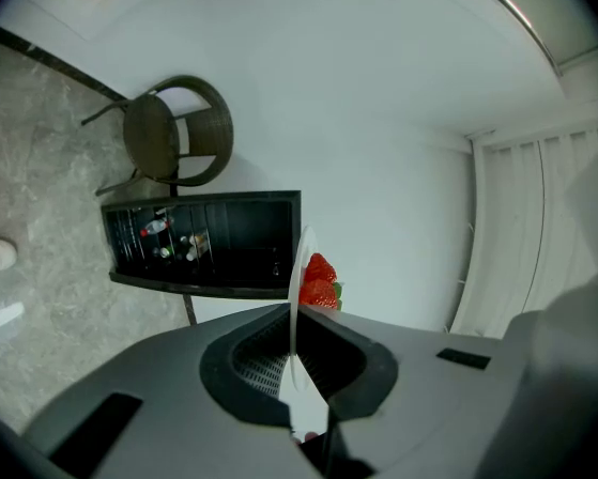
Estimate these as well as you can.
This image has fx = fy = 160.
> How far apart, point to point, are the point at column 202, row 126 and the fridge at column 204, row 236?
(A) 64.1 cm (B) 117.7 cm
A
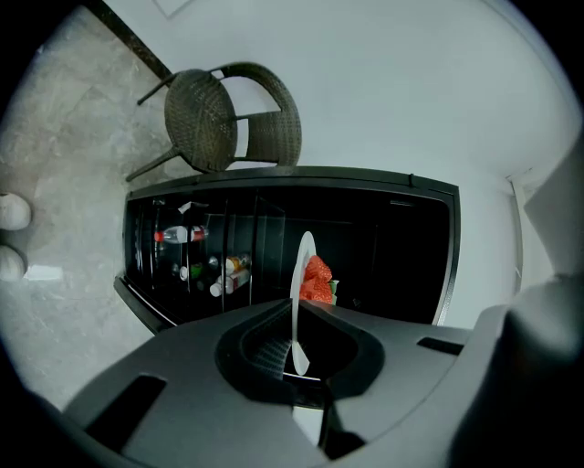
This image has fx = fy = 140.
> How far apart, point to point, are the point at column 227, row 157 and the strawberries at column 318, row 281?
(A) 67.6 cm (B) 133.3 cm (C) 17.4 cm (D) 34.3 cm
A
